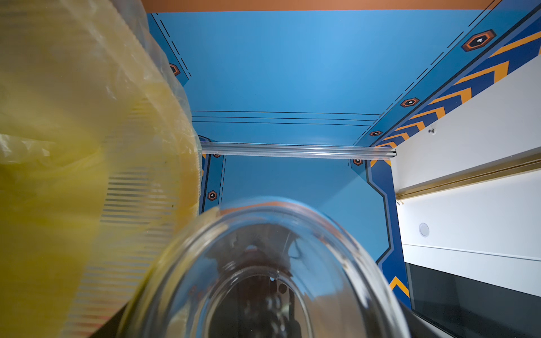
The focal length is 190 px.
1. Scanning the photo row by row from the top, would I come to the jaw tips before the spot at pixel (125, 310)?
yes
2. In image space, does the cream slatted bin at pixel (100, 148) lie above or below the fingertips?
above
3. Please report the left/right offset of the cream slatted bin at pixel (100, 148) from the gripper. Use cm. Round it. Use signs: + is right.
-16
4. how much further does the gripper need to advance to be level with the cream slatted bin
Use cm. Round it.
11
